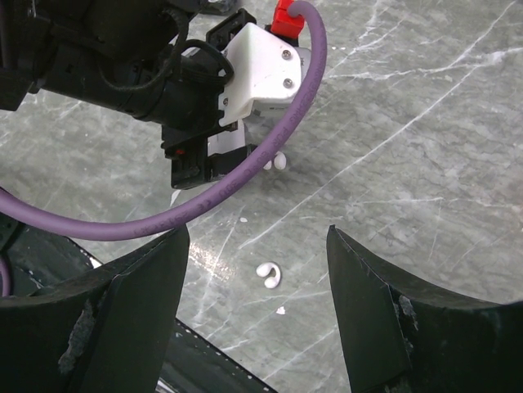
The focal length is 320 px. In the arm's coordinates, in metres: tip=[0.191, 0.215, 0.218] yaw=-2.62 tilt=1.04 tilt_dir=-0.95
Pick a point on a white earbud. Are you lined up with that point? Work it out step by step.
White earbud: pixel (265, 268)
Spot straight below the gripper: (296, 240)
Gap right in the picture ≈ -0.031 m
Gap up in the picture ≈ -0.030 m
Picture right, in the arm's axes = (cos(yaw), sin(yaw)) = (cos(-2.62), sin(-2.62)) = (-0.867, -0.498)
Picture up, in the arm's axes = (-sin(yaw), cos(yaw)) = (0.498, -0.867)
Move = gap right · picture right + gap up · picture up = -0.031 · (-0.867, -0.498) + (-0.030) · (0.498, -0.867) = (0.012, 0.041) m
Target = tip + move = (0.191, 0.215) + (0.012, 0.041) = (0.203, 0.256) m
Distance to move = √(0.012² + 0.041²) = 0.043 m
Lined up (within 0.02 m)? 0.043 ≥ 0.02, so no
